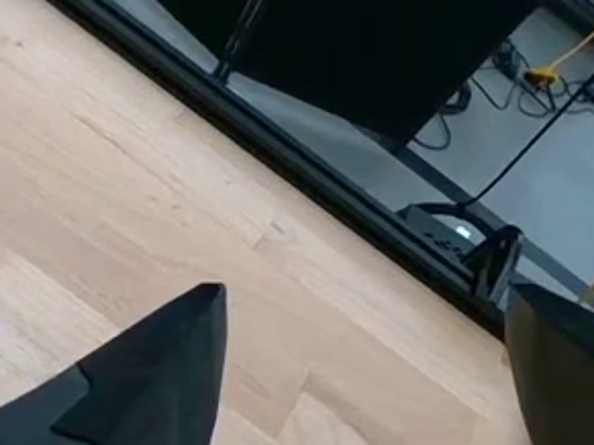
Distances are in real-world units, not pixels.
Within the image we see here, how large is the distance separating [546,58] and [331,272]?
96.52 inches

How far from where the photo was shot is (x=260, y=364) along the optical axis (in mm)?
378

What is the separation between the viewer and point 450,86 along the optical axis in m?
1.64

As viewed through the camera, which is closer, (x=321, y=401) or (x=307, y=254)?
(x=321, y=401)

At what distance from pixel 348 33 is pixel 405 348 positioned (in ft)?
4.09

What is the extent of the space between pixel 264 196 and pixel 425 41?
4.008 ft

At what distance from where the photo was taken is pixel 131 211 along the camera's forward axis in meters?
0.39

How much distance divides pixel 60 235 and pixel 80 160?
0.178 ft

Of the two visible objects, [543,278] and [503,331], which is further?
[543,278]

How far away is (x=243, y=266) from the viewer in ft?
1.33

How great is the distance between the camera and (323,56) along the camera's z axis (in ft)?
5.31

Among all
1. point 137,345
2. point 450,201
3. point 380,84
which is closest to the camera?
point 137,345

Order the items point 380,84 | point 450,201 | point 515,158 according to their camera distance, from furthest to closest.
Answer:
1. point 515,158
2. point 450,201
3. point 380,84

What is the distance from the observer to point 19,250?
0.35 m

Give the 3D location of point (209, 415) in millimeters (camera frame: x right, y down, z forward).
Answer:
(-12, 27, 95)

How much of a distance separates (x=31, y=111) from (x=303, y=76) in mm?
1331

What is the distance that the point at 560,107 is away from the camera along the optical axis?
2.43 metres

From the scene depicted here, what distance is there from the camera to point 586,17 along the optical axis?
279.6 centimetres

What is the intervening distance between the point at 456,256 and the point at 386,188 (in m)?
1.28

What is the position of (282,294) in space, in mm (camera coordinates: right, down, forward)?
(-9, 44, 407)

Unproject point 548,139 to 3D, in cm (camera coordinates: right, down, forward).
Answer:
(87.8, -28.9, 227.7)

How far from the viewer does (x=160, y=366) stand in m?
0.07

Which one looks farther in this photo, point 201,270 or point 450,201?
point 450,201
